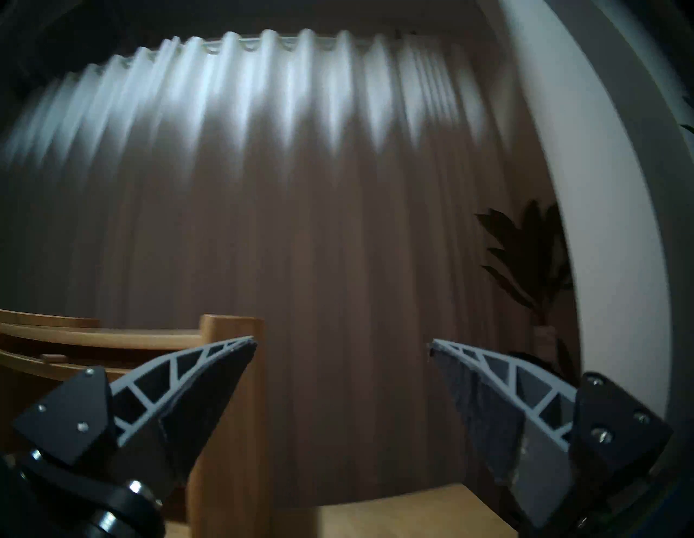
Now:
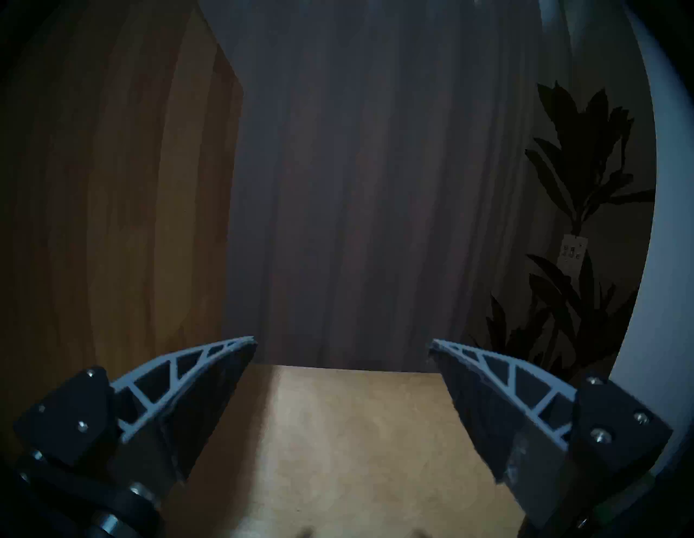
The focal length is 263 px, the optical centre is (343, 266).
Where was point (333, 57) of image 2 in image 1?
[315, 229]
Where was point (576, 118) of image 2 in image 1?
[514, 233]
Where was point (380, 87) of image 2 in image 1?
[355, 245]
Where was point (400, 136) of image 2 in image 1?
[379, 278]
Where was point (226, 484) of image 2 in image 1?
out of view
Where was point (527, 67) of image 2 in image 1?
[468, 189]
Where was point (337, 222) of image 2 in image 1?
[344, 360]
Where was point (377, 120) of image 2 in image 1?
[358, 271]
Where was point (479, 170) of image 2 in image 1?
[450, 288]
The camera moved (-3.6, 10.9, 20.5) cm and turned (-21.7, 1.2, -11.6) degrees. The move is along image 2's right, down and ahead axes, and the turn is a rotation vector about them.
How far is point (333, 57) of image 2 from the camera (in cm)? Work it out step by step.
Match in image 1: (315, 229)
Lens distortion: too large to triangulate
Estimated depth ≈ 82.8 cm
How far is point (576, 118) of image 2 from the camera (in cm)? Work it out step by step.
Match in image 1: (514, 233)
Lens distortion: too large to triangulate
Estimated depth ≈ 61.0 cm
